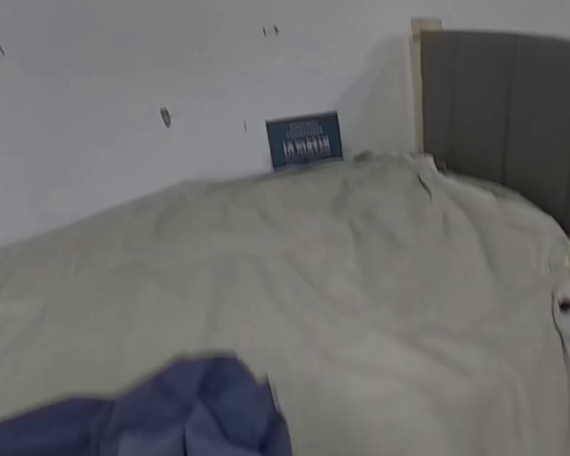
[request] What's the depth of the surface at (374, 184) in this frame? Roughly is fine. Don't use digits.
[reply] seventy-five centimetres
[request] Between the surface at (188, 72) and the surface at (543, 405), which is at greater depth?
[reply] the surface at (188, 72)
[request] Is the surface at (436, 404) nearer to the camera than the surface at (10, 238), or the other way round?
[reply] the surface at (436, 404)
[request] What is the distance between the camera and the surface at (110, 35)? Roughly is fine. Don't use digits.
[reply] eighty centimetres
